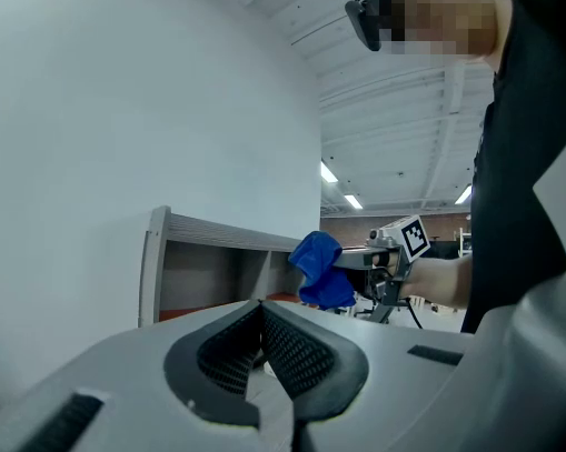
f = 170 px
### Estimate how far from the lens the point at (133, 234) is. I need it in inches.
12.0 in.

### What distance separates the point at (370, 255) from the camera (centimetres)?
The camera is 26.5 cm from the point at (370, 255).

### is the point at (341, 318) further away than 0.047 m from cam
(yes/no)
Yes

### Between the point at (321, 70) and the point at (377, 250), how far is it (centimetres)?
I'd say 186.6 cm.

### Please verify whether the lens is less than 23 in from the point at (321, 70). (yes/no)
No

